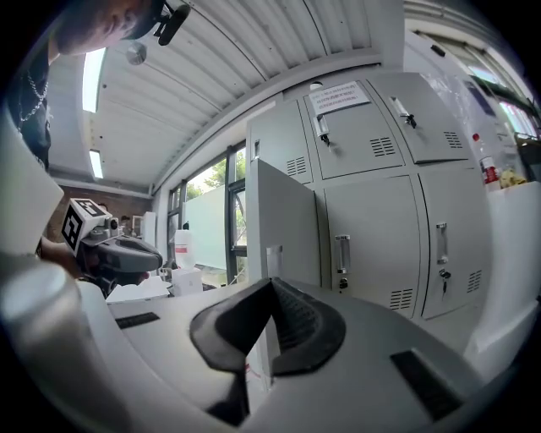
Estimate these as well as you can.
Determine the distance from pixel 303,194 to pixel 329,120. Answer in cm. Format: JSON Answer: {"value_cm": 32.4}
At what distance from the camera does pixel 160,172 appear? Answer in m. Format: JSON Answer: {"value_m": 2.705}
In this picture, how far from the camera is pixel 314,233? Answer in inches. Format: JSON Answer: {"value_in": 13.6}
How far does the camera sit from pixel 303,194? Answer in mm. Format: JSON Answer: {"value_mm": 323}
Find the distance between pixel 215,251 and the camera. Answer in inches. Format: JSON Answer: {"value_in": 72.4}
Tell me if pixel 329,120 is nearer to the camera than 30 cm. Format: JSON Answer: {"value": false}
